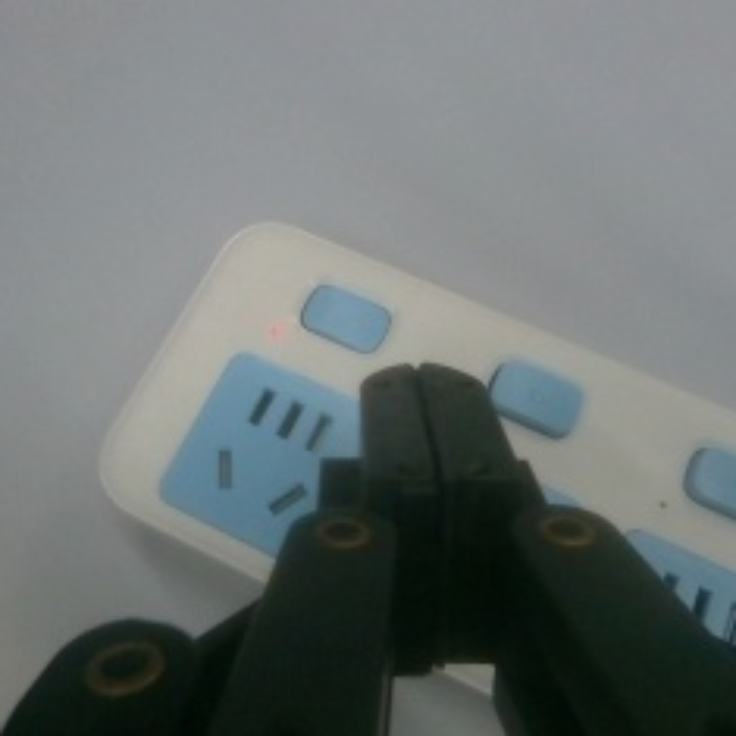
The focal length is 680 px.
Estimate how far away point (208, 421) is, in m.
0.137
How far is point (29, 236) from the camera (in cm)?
18.5
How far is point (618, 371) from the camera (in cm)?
14.2
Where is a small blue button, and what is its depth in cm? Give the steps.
Location: (339, 317)
Opposite edges: (309, 303), (384, 334)
Apparent span = √((384 - 309)² + (334 - 303)²) = 81 px
Physical span ≈ 1.8 cm
Distance from the camera = focal length × physical span / apparent span = 680 × 1.8 / 81 = 15.1 cm
